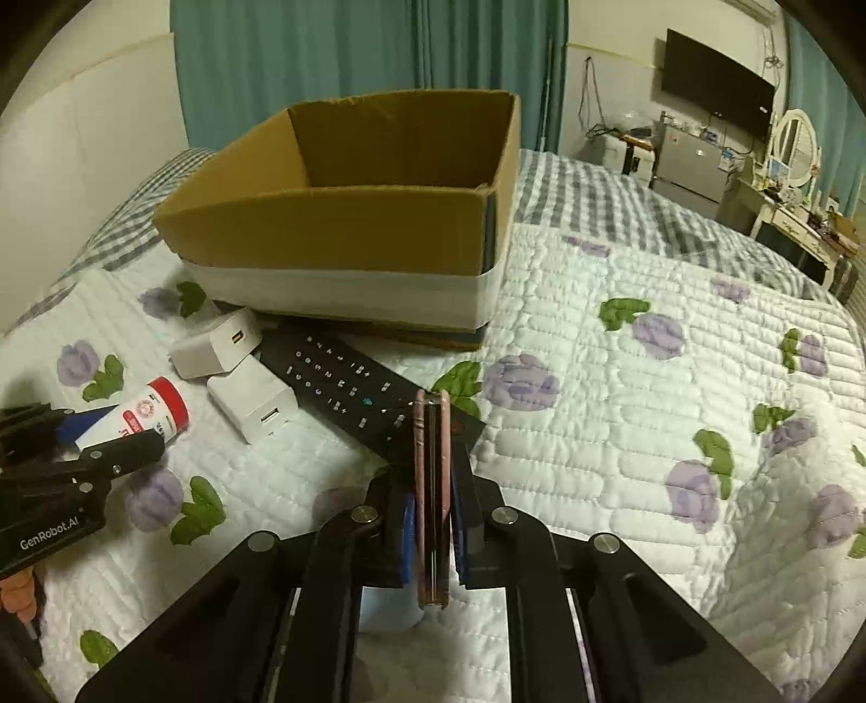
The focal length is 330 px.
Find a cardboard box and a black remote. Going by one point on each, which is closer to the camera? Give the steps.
Cardboard box: at (371, 208), depth ≈ 12.2 cm
Black remote: at (335, 382), depth ≈ 18.2 cm
Comparison: 12.2 < 18.2
Answer: cardboard box
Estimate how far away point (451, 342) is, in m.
0.197
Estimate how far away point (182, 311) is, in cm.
22.4
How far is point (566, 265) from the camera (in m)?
0.238
